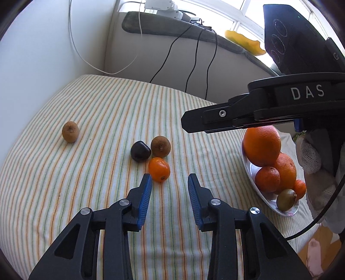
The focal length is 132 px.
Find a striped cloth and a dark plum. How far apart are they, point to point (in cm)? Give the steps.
Striped cloth: at (90, 194), depth ~ 10.8 cm
Dark plum: at (140, 151), depth ~ 14.7 cm
Gap in the image plane ~ 6.3 cm
Depth gap = 14.7 - 10.8 = 3.9 cm
Straight-line distance = sqrt(gap in the image plane**2 + depth gap**2) = sqrt(6.3**2 + 3.9**2) = 7.4 cm
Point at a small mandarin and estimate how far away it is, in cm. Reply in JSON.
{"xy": [159, 169], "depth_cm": 13.7}
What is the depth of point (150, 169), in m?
0.139
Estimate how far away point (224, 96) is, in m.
0.474
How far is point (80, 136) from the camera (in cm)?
14.9
